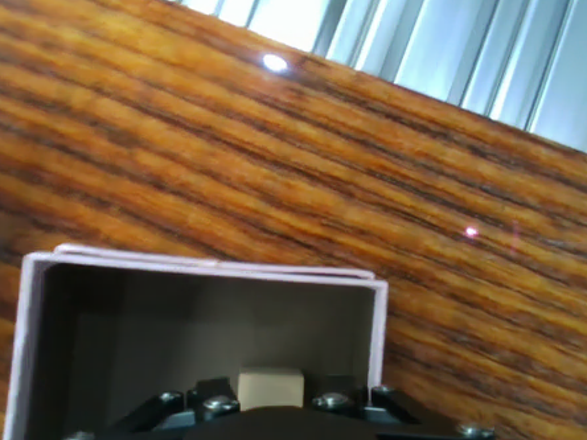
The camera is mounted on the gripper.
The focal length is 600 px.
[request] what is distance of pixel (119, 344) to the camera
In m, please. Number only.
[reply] 0.301
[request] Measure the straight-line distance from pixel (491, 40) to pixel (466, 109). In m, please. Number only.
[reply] 0.042
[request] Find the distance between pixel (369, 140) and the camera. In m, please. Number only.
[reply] 0.324
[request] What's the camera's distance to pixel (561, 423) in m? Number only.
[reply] 0.318
